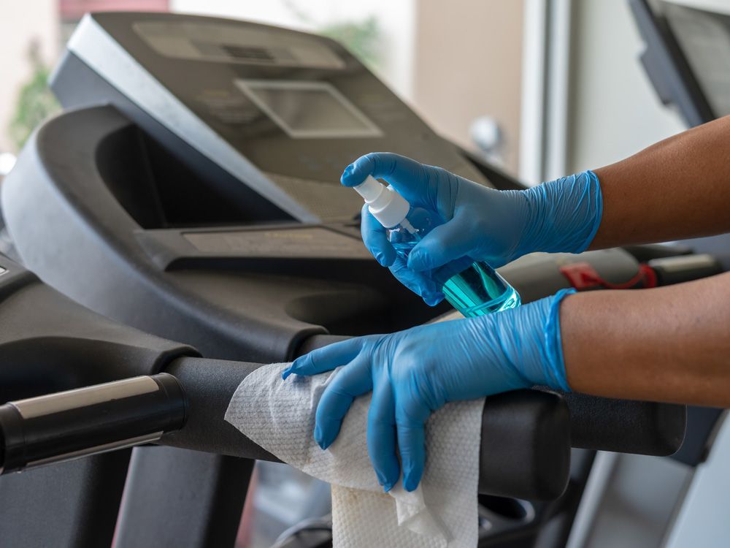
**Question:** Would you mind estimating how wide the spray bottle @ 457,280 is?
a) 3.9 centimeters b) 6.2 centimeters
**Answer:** a

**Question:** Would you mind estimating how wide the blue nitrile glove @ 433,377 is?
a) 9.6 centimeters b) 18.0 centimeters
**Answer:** a

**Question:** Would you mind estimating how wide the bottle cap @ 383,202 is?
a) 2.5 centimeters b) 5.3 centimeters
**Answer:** a

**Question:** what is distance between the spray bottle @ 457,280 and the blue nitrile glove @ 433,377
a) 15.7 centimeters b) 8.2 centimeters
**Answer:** a

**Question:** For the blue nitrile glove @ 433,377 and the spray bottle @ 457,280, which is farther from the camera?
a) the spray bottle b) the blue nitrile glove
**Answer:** a

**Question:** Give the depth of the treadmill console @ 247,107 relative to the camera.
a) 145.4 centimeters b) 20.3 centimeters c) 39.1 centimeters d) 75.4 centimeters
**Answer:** a

